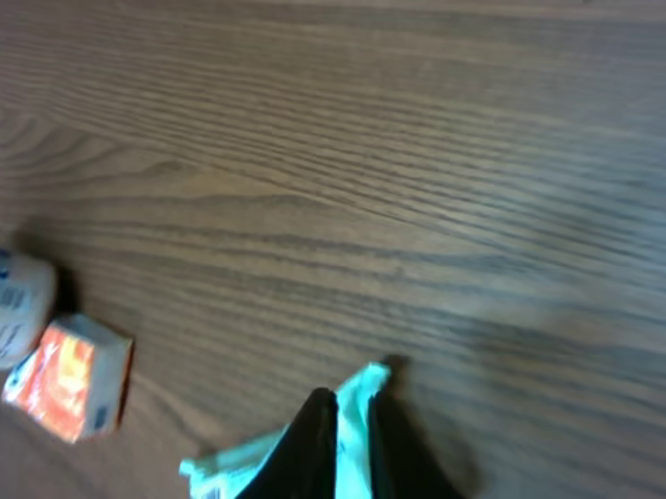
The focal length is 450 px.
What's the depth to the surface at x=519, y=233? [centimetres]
17
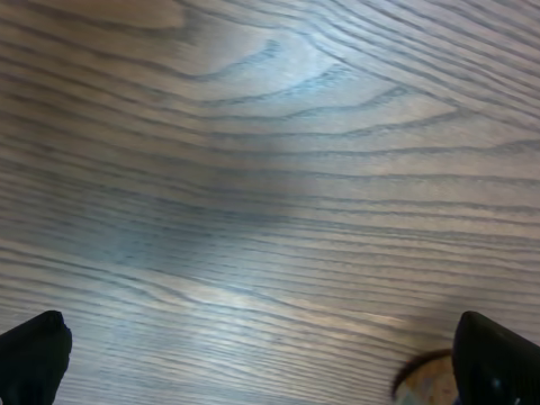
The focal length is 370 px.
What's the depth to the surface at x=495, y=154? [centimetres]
19
